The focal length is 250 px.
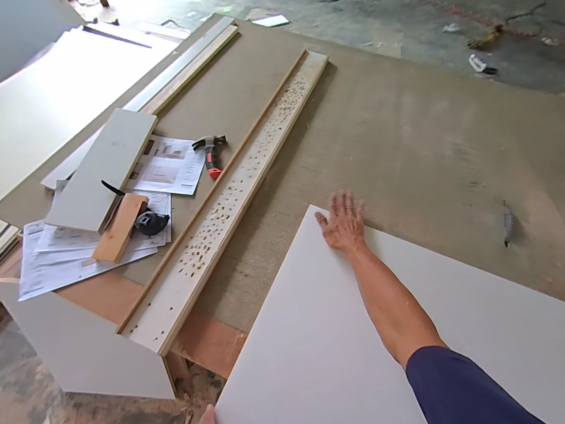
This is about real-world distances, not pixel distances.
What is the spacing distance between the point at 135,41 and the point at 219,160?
84.99 inches

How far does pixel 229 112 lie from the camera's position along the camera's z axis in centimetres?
88.3

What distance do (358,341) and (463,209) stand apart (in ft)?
1.614

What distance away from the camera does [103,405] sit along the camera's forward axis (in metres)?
1.104

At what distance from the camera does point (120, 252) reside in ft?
2.005

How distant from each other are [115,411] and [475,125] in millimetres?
1836

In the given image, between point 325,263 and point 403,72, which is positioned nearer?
point 325,263

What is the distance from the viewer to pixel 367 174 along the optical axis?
0.754 metres

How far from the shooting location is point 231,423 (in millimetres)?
456

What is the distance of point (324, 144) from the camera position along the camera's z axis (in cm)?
83.3

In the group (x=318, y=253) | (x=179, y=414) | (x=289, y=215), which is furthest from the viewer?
(x=179, y=414)

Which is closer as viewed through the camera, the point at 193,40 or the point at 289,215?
the point at 289,215

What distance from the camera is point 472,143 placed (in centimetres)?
82.6

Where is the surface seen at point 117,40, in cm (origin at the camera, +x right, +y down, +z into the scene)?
(-138.4, -143.7, 210.9)

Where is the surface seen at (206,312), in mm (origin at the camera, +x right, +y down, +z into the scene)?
(-169, 225, 559)

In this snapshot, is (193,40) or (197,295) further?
(193,40)

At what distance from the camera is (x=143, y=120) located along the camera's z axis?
2.648 ft

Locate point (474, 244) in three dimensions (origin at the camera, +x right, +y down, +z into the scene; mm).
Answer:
(511, 85, 669)

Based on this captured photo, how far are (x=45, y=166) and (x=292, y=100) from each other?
0.798m

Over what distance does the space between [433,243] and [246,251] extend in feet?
1.629

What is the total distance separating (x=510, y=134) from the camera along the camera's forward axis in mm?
859

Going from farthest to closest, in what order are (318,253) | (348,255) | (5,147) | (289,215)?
(5,147)
(289,215)
(318,253)
(348,255)

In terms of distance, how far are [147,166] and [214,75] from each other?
1.588 ft
